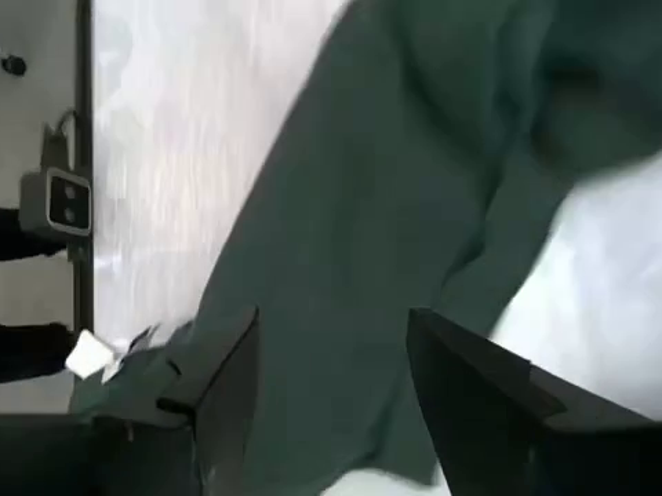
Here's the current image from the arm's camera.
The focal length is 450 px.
Q: Compute the norm of the vector from point x=552, y=207 to point x=195, y=280. Answer in mm.
A: 247
Q: please estimate depth for point x=195, y=280
Answer in mm.
A: 334
Q: Looking at this photo, what's the depth of point x=104, y=155? Answer in mm.
A: 361
